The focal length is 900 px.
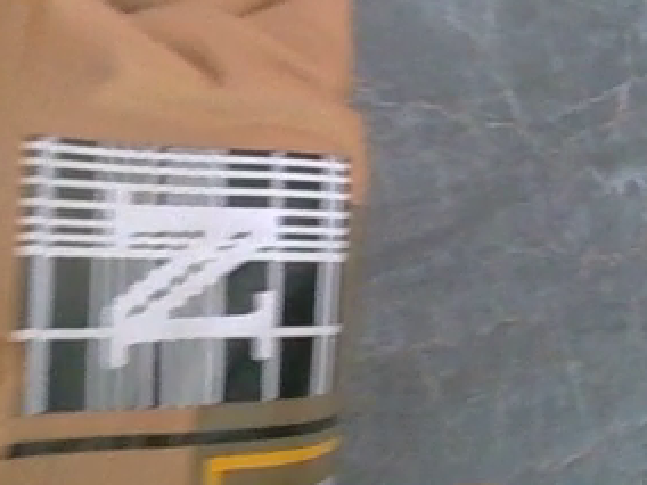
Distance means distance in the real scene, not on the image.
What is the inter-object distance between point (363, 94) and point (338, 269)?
59 mm

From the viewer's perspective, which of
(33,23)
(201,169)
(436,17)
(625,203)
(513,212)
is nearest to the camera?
(33,23)

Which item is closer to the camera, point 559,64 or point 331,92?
point 331,92

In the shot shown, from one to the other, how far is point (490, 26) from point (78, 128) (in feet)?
0.465

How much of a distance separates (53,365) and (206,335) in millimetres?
33

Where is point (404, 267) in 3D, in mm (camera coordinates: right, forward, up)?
(23, 261, -7)

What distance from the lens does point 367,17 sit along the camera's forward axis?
9.64 inches

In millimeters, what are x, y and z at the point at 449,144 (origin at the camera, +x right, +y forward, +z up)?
(37, 267, 29)

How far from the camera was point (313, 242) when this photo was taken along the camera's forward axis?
206 millimetres

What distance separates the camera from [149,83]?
0.184m

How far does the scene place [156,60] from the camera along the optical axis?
0.181 metres

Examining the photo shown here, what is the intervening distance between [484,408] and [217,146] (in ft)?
0.455

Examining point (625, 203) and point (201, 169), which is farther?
point (625, 203)

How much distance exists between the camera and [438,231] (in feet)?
0.877

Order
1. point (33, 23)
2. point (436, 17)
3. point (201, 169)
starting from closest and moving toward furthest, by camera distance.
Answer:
1. point (33, 23)
2. point (201, 169)
3. point (436, 17)

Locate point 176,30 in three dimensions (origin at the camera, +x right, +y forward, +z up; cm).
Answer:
(-3.0, 18.3, 4.4)

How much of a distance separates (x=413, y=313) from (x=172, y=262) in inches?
3.76

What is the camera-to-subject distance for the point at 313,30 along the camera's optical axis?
21.2cm

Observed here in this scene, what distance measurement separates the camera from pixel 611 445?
32.5 cm

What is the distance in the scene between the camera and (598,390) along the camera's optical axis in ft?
1.043

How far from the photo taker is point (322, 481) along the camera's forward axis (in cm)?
21.2

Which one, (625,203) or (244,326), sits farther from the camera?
(625,203)

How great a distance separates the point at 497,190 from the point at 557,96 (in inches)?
1.55
